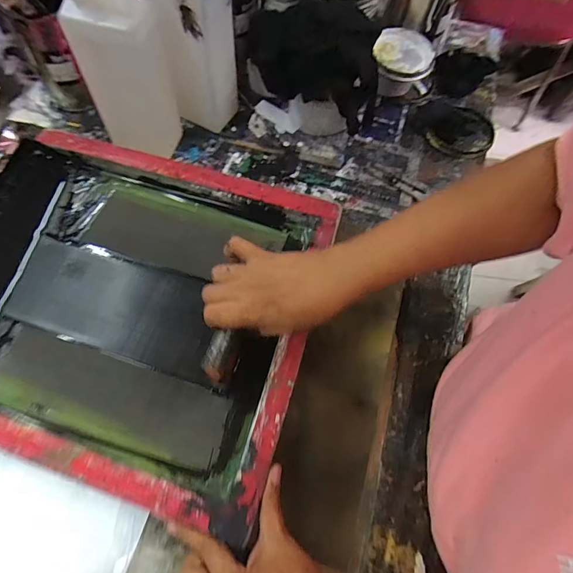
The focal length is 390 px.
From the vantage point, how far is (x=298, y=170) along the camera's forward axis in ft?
1.944

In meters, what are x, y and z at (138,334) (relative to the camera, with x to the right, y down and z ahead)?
(-0.182, 0.059, 0.456)

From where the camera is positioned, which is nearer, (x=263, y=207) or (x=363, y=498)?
(x=363, y=498)

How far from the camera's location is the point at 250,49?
1.707 ft

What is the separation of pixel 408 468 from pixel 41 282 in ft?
1.634

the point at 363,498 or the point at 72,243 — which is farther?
the point at 72,243

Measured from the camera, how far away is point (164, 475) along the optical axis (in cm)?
38.9

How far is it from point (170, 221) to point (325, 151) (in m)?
0.254

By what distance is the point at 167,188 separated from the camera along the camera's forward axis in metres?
0.547

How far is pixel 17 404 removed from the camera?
411 mm

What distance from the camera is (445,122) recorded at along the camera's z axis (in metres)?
0.645

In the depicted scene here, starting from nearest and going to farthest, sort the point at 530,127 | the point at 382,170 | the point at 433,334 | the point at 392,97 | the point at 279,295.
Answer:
1. the point at 279,295
2. the point at 433,334
3. the point at 382,170
4. the point at 392,97
5. the point at 530,127

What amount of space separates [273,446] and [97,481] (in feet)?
0.581

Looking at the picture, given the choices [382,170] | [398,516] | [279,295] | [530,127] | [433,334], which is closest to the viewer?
[279,295]

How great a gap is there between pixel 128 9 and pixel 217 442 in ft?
1.602

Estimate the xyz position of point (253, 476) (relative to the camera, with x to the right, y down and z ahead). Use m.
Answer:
(-0.034, 0.187, 0.372)

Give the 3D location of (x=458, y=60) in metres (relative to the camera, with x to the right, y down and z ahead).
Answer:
(0.278, -0.370, 0.679)

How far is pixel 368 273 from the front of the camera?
14.58 inches

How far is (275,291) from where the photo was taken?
1.196ft

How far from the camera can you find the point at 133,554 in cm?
36.1

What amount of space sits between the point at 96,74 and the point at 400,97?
1.533 feet

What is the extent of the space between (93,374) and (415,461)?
0.376 meters

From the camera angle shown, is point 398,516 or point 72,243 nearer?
point 398,516
